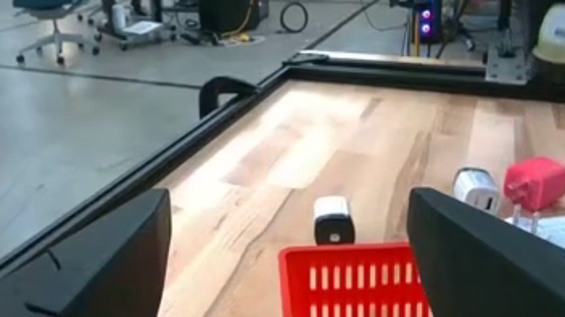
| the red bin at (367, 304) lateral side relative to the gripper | Right. |
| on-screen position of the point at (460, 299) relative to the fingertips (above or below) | Below. |
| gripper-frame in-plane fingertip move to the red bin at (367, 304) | 2.4 in to the right, 6.1 in down. |
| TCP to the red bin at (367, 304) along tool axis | 6.1 in. |
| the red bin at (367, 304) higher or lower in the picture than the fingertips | Lower. |
